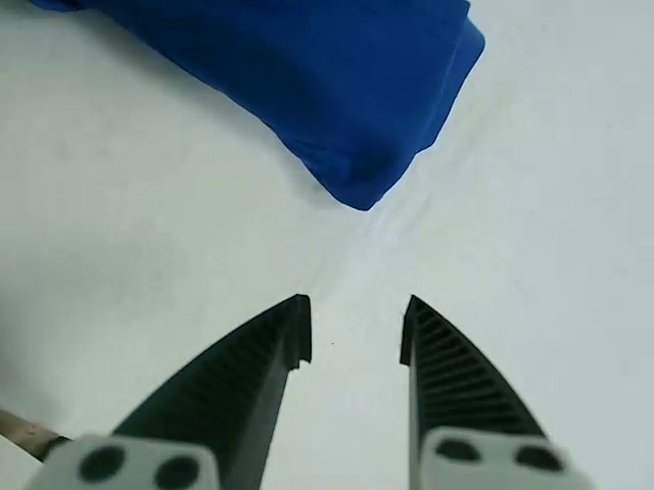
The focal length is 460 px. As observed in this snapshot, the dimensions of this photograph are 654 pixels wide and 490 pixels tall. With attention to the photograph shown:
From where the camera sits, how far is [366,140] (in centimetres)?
19.0

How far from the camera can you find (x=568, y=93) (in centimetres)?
22.5

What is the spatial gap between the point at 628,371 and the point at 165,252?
0.272m

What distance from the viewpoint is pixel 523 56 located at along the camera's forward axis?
216 millimetres

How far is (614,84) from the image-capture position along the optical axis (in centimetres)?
22.9

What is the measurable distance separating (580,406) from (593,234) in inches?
4.22

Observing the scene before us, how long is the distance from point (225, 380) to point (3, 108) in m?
0.160

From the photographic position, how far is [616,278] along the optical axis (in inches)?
10.19

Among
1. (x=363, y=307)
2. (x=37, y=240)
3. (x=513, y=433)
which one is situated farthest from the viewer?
(x=363, y=307)

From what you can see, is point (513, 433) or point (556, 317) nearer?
point (513, 433)

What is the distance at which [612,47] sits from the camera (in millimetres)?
224

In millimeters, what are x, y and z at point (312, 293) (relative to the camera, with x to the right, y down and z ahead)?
(-12, 24, 225)

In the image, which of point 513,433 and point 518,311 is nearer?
point 513,433

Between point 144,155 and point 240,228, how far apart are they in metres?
0.050

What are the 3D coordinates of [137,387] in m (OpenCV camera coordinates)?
(-0.095, 0.068, 0.220)

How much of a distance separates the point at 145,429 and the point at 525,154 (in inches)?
8.24

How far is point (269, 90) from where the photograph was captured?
183mm

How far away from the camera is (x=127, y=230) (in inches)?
7.93

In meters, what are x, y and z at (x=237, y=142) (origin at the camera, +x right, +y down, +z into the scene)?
(-0.043, -0.045, 0.201)

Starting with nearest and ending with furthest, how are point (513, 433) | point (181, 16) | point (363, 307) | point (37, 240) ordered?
point (513, 433) < point (181, 16) < point (37, 240) < point (363, 307)

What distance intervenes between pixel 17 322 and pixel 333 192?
150 mm

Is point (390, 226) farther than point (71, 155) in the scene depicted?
Yes

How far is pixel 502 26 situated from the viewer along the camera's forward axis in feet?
0.692
